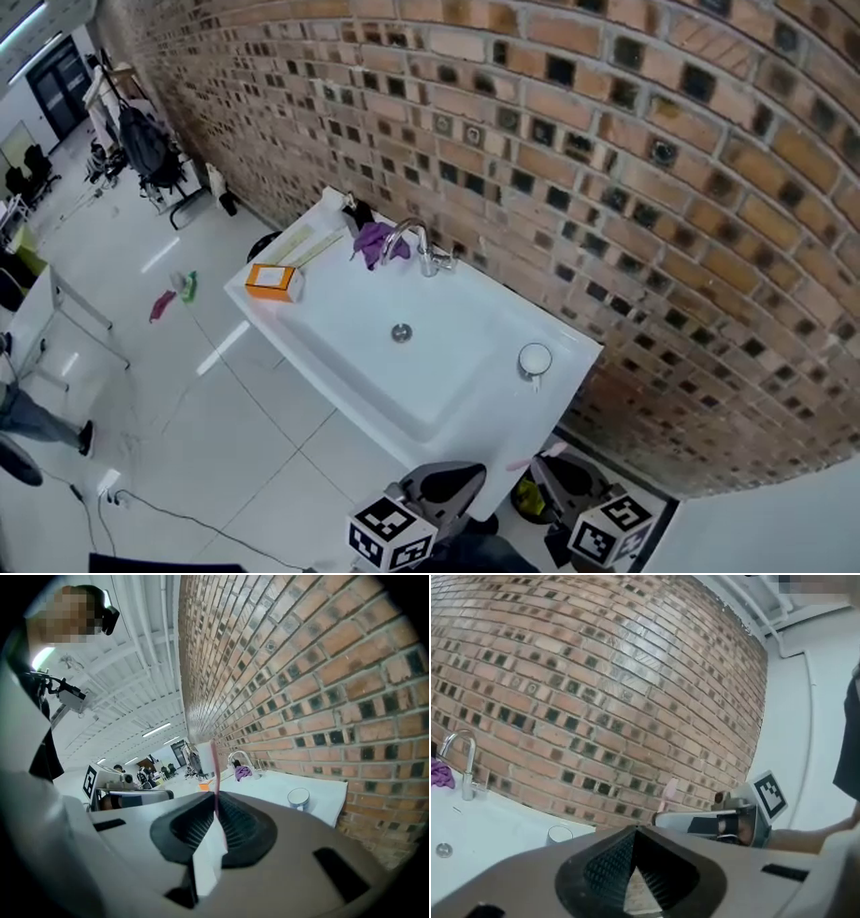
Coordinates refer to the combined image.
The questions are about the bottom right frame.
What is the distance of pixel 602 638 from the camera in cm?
46.8

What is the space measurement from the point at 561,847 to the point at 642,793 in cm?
53.3

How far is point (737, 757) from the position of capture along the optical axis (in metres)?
0.795

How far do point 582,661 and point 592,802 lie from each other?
0.537m

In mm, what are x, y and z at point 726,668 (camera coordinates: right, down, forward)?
(479, -454, 725)

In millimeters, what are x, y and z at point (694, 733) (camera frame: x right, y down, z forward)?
(228, -62, 651)

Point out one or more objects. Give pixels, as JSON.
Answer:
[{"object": "toothbrush", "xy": [669, 793]}]

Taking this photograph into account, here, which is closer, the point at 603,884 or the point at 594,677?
the point at 603,884

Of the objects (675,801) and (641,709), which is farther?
(675,801)

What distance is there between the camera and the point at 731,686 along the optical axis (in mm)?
743

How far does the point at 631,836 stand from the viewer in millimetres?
94

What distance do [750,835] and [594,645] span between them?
26.51 inches

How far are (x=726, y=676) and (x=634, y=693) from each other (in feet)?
1.910

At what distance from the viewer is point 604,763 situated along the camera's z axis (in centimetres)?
50.6

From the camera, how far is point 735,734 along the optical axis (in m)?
0.775

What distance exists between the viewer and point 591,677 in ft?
1.533

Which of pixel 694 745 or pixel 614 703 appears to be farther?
pixel 694 745

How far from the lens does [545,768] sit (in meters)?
0.426
